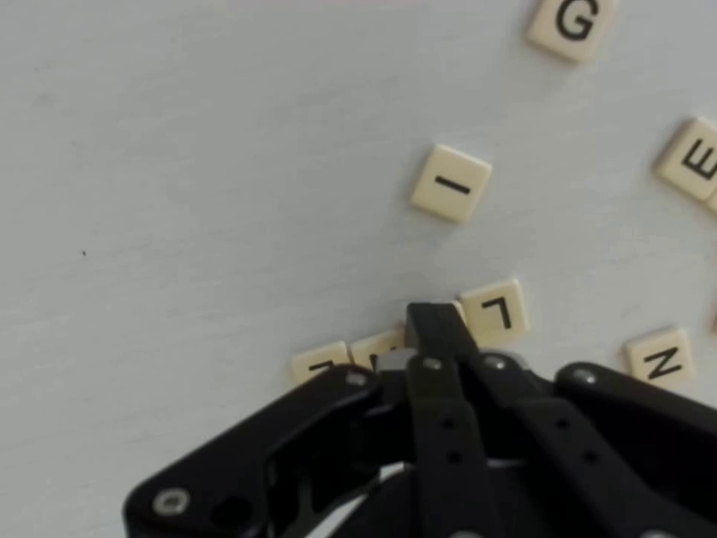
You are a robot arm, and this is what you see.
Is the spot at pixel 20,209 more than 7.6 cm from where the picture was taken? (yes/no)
yes
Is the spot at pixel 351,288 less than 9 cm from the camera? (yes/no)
no
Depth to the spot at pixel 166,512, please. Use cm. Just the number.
8.2
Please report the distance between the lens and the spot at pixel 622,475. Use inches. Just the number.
3.3
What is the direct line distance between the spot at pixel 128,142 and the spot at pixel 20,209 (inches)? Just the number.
1.5
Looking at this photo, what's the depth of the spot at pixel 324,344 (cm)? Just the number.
17.6
